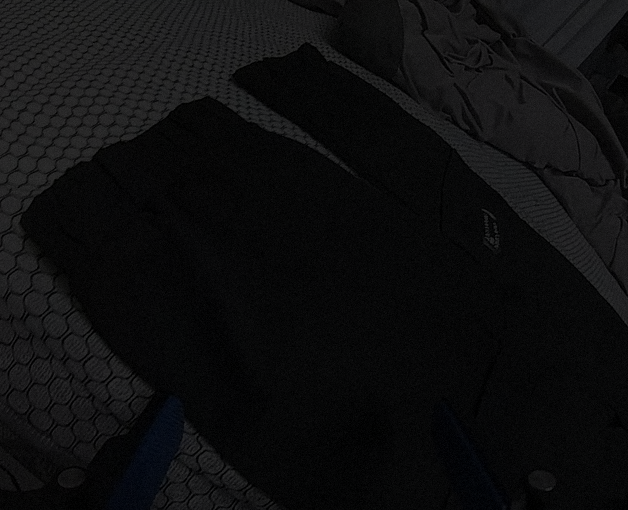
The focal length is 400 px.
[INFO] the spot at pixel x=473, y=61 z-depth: 27.1 inches
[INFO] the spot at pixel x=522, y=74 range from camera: 29.5 inches
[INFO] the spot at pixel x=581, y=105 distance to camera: 27.7 inches
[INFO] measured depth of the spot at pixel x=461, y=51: 26.5 inches
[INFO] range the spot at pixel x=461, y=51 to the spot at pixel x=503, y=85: 4.1 inches
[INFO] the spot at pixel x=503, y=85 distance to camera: 26.5 inches
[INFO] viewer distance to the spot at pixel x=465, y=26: 27.7 inches
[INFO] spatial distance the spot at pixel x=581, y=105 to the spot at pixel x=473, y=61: 11.2 inches
